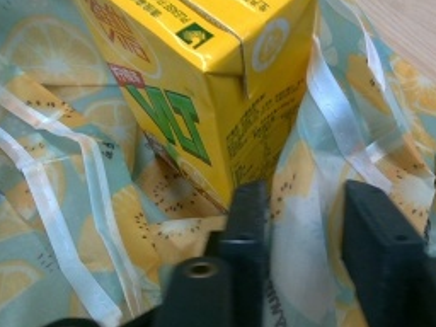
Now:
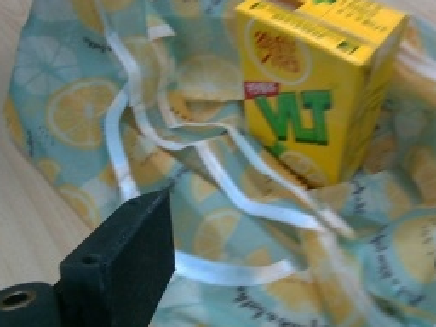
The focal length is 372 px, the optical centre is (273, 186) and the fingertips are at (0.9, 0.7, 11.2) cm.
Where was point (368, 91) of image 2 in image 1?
[260, 96]
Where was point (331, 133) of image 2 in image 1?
[208, 151]
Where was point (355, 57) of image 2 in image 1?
[201, 54]
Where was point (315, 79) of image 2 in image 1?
[169, 77]
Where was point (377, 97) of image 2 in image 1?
[289, 101]
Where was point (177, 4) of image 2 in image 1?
out of view
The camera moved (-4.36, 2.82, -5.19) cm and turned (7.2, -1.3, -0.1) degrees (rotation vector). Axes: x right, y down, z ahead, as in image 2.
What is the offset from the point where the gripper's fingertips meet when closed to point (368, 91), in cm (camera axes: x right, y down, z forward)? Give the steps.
In image 1: (260, 96)
Lens distortion: small
Without the rotation = (260, 96) rotated by (-7.2, 1.3, 0.1) degrees = (269, 144)
Shift in x = 269 - 368 = -99 px
Pixels from centre = 269 - 273 = -4 px
Depth = (focal length * move right - pixels from centre * move ahead) / shift = (372 * (-4.36) - (-4) * (-5.19)) / (-99) = (-1621.92 - 20.76) / (-99) = -1642.68 / (-99) = 16.6 cm
Right of the camera = (x - centre x) * depth / focal length = (368 - 273) * 16.6 / 372 = 4.2 cm
Down from the camera = (y - centre y) * depth / focal length = (91 - 186) * 16.6 / 372 = -4.2 cm
Offset = (right, down, depth) - fingertips = (4.2, -4.2, 16.6) - (0.9, 0.7, 11.2) = (3.3, -4.9, 5.4) cm
Between the fingers? no
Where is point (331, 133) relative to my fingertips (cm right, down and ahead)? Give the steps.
In image 1: (208, 151)
Lens distortion: small
Without the rotation = (208, 151) rotated by (-7.2, 1.3, 0.1) degrees = (217, 198)
Shift in x = 217 - 331 = -114 px
Pixels from centre = 217 - 273 = -56 px
Depth = (focal length * move right - pixels from centre * move ahead) / shift = (372 * (-4.36) - (-56) * (-5.19)) / (-114) = (-1621.92 - 290.64) / (-114) = -1912.56 / (-114) = 16.8 cm
Right of the camera = (x - centre x) * depth / focal length = (331 - 273) * 16.8 / 372 = 2.6 cm
Down from the camera = (y - centre y) * depth / focal length = (133 - 186) * 16.8 / 372 = -2.4 cm
Offset = (right, down, depth) - fingertips = (2.6, -2.4, 16.8) - (0.9, 0.7, 11.2) = (1.7, -3.1, 5.6) cm
Between the fingers? no
